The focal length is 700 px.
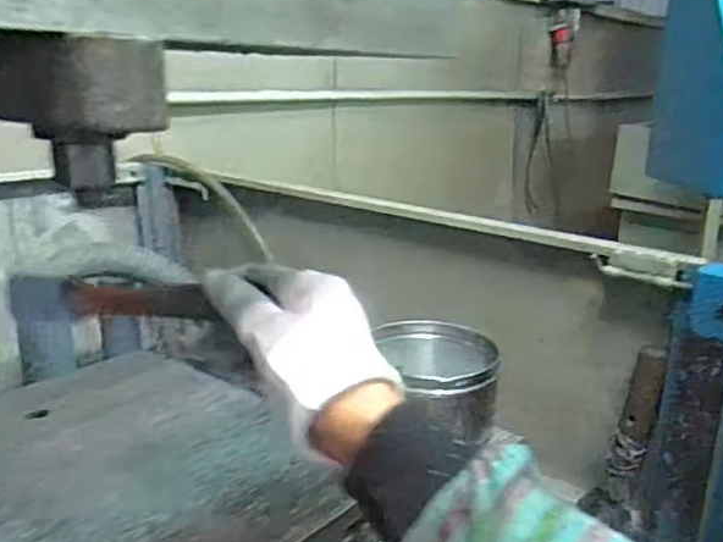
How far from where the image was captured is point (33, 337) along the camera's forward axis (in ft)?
2.977

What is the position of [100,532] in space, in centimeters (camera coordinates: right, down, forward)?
(-15.1, 15.4, 42.1)

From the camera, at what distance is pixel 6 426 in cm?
55.1

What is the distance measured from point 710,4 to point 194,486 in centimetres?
62.5

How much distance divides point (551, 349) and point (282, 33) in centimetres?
56.1

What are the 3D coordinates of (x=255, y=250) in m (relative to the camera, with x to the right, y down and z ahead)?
(-0.143, -0.026, 1.003)

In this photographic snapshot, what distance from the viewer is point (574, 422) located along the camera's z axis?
2.333 ft

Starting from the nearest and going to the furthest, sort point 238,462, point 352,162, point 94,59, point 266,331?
point 94,59, point 266,331, point 238,462, point 352,162

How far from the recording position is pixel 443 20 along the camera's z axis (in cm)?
32.5

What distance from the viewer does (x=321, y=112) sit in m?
2.093

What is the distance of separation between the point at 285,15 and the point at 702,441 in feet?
1.707

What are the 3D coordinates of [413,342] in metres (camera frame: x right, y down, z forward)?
(0.053, 0.072, 0.697)

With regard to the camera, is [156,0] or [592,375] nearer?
[156,0]

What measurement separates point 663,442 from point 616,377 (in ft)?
0.278

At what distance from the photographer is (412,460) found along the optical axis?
29.5cm

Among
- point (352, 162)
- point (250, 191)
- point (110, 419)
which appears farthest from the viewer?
point (352, 162)

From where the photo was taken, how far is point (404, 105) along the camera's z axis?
2131mm

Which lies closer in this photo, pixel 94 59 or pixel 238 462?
pixel 94 59

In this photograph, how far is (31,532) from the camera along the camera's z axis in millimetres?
423

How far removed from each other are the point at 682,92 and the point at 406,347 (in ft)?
1.264

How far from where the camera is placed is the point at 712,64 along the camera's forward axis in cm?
65.8

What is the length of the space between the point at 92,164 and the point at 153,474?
0.305 m

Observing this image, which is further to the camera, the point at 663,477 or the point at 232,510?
the point at 663,477
